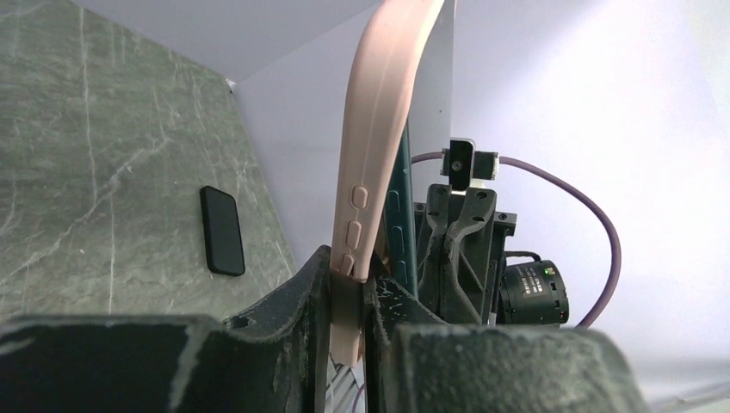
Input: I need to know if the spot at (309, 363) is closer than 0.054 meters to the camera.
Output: no
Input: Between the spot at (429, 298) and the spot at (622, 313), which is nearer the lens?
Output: spot at (429, 298)
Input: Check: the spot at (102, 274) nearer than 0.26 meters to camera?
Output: no
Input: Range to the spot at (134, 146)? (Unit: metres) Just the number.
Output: 0.518
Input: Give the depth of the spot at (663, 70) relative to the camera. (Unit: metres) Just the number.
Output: 0.690
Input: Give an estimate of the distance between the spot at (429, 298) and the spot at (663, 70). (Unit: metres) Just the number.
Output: 0.764
